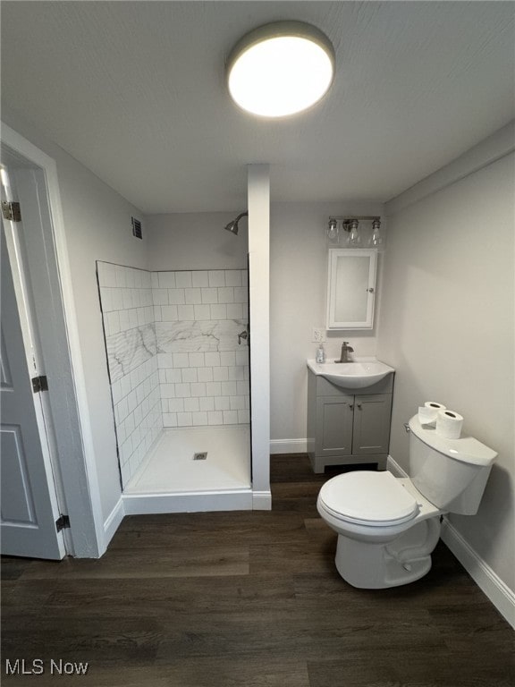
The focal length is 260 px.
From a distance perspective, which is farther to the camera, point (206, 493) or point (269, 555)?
point (206, 493)

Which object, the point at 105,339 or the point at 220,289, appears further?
the point at 220,289

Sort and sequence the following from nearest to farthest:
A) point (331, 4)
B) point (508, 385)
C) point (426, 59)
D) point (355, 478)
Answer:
point (331, 4) < point (426, 59) < point (508, 385) < point (355, 478)

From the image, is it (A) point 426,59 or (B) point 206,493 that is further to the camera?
(B) point 206,493

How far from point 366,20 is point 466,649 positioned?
7.42ft

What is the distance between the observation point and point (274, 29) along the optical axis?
701 millimetres

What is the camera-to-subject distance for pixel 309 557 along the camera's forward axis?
4.93ft

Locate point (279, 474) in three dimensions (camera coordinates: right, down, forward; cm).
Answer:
(18, 110, 222)

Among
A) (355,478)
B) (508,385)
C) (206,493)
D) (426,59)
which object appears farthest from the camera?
(206,493)

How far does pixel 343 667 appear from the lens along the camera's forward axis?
1.05m

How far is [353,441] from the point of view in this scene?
2.17 metres

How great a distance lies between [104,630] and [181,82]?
7.35 feet

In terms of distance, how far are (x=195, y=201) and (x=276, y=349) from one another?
1.38 metres

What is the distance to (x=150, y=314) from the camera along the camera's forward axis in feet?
8.05

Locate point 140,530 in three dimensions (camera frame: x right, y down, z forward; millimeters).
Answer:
(-758, 1217, 1710)

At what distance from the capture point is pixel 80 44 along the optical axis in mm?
758

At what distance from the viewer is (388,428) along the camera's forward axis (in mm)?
2170

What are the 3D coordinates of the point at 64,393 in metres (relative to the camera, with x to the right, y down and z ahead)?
(-0.99, 0.26, 1.35)

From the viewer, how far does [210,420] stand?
2.74 m

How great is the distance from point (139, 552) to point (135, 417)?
869mm

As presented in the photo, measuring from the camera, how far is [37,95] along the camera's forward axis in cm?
95

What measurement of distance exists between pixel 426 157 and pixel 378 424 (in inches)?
71.6

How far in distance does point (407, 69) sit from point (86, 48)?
993 mm
